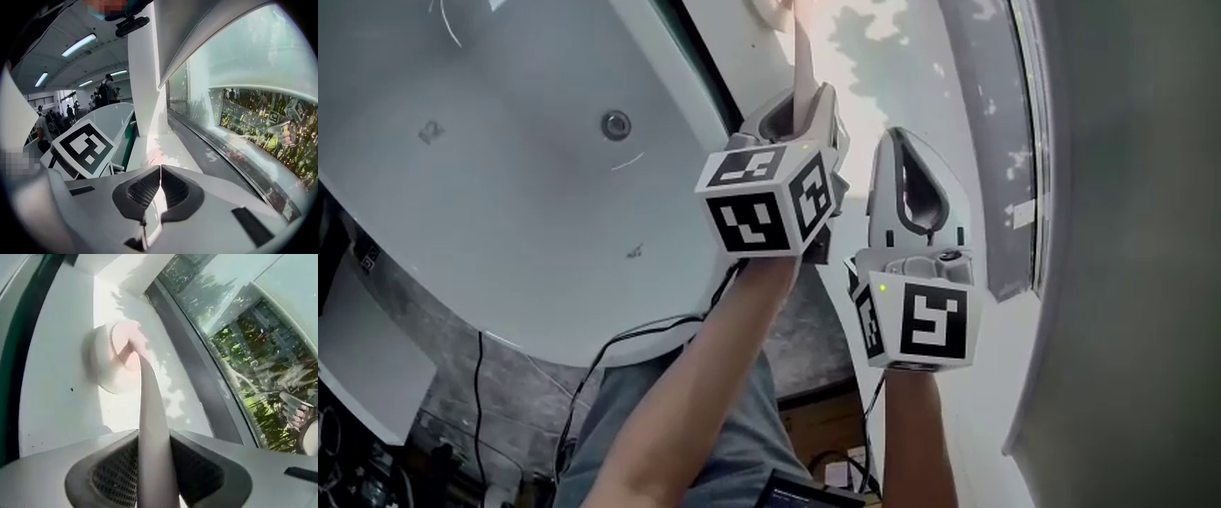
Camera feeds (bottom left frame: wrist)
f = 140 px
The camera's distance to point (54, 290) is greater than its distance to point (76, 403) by 4.2 cm.
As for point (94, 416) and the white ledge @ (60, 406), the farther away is point (94, 416).
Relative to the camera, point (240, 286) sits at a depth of 43.7 cm.
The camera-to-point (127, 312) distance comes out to 29.9 cm.
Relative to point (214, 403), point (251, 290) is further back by 15.2 cm.
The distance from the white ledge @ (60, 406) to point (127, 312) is 25.8 cm.
